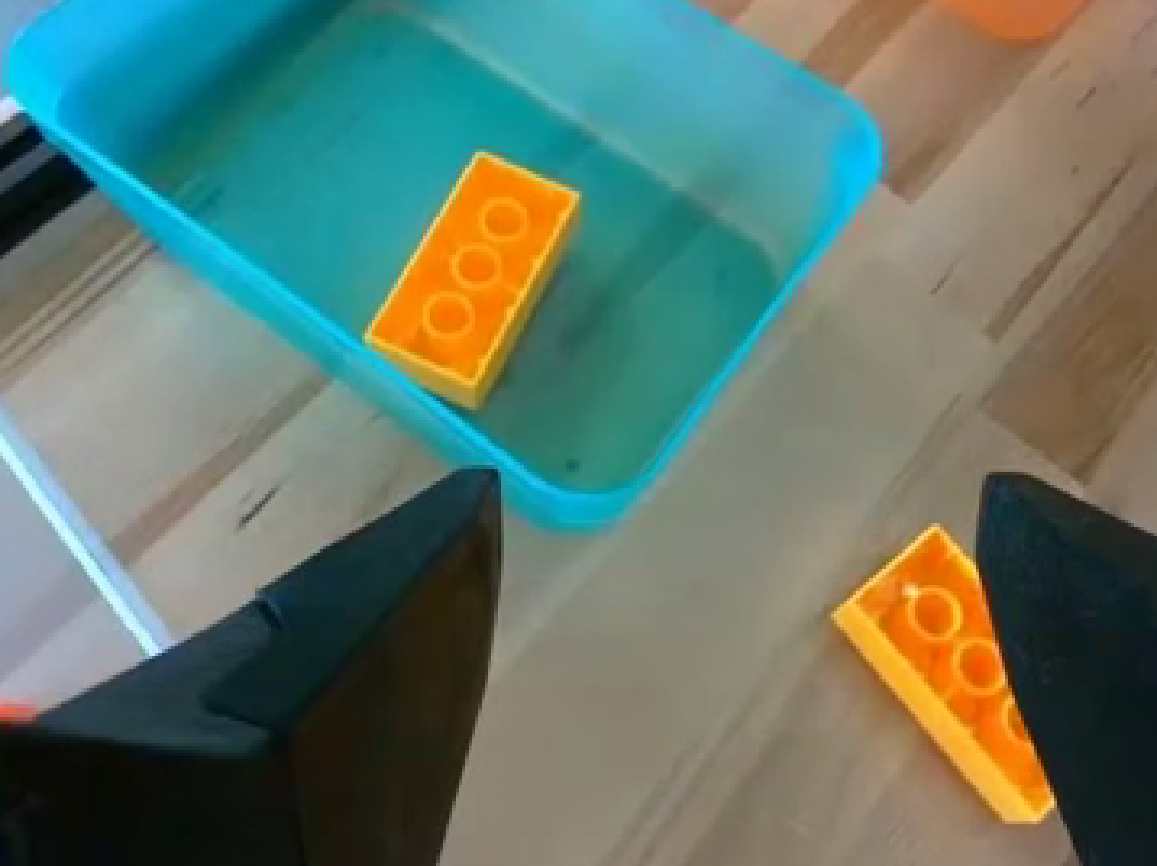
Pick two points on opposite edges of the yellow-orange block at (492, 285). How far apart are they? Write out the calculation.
Actual span ≈ 3.5 cm
Opposite edges: (418, 246), (533, 307)
Span in the image = √((533 - 418)² + (307 - 246)²) = 130 px
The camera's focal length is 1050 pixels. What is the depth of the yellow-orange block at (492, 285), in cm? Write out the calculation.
Depth = focal length · actual span / span in the image = 1050 · 3.5 / 130 = 28.3 cm
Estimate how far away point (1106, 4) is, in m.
0.377
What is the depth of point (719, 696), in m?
0.262
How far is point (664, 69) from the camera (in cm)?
29.6
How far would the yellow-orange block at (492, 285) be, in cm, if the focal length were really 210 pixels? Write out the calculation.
Depth = focal length · actual span / span in the image = 210 · 3.5 / 130 = 5.7 cm
